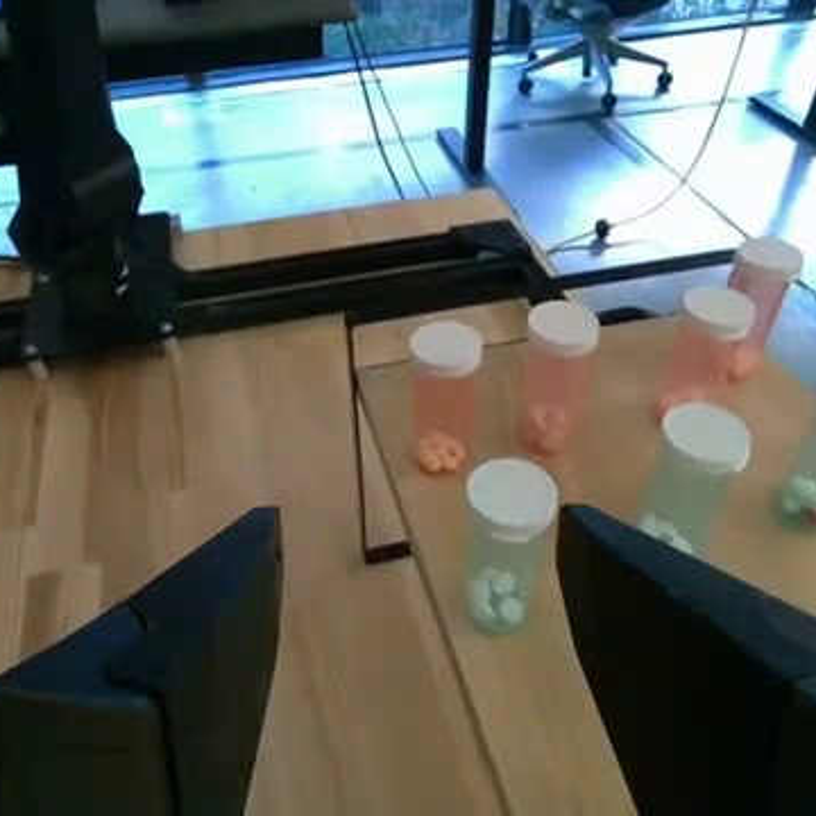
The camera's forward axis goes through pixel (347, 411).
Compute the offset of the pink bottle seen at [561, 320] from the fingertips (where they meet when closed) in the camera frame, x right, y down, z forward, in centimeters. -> [6.5, -5.2, 16.8]
